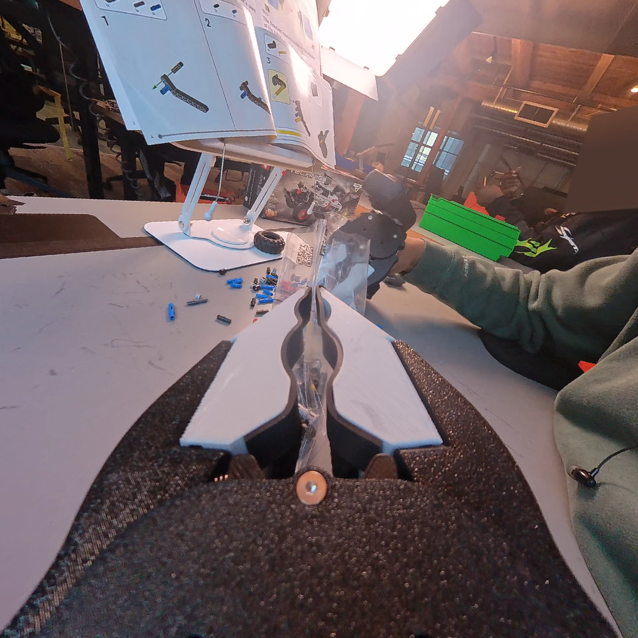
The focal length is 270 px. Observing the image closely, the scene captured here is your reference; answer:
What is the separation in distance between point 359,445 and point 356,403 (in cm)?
1.1

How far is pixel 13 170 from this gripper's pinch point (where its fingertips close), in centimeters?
243.0

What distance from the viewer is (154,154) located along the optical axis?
6.477 ft

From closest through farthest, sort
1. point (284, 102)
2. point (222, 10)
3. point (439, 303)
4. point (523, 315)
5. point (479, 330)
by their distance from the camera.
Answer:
point (222, 10) → point (284, 102) → point (523, 315) → point (479, 330) → point (439, 303)

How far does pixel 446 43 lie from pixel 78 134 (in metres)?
4.04

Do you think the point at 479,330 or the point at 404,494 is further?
the point at 479,330

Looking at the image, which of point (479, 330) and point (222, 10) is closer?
point (222, 10)

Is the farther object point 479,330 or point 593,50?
point 593,50

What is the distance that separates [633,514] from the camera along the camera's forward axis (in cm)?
20.0

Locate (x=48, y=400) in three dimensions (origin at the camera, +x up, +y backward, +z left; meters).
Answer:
(-0.055, -0.181, 0.183)

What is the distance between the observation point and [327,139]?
486 mm

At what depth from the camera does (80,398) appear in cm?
18.8

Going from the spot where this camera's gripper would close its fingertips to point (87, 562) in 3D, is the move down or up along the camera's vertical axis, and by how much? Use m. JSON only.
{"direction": "down", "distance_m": 0.056}

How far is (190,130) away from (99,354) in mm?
233

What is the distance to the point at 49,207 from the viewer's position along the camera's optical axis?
0.38 metres

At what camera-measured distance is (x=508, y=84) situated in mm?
4722

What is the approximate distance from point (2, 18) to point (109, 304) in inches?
91.10

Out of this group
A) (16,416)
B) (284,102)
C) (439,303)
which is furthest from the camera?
(439,303)

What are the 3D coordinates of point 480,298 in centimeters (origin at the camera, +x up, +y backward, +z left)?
(3.3, -43.3, -26.2)

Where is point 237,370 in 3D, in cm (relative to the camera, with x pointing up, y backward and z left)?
(-1.6, -8.4, 2.6)

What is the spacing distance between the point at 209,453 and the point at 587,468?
35.4cm

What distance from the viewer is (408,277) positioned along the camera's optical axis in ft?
1.41

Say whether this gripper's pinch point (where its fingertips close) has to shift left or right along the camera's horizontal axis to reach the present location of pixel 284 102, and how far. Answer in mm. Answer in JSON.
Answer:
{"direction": "left", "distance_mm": 47}

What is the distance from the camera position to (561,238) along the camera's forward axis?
31.94 inches

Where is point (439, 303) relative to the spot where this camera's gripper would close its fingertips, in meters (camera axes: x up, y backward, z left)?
(0.017, -0.410, -0.254)

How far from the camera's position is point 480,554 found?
4.4cm

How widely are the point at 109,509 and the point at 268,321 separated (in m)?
0.07
